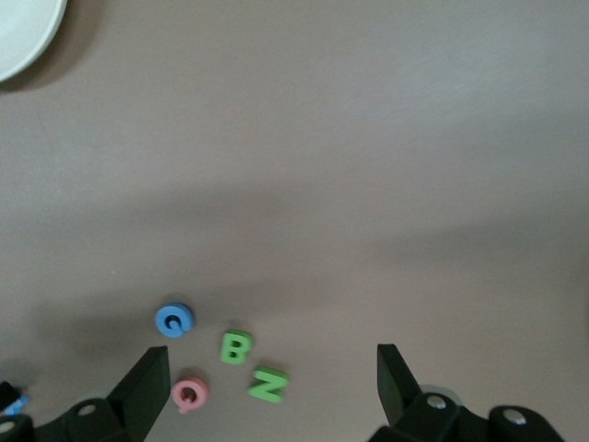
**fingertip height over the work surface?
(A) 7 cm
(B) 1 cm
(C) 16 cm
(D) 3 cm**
(C)

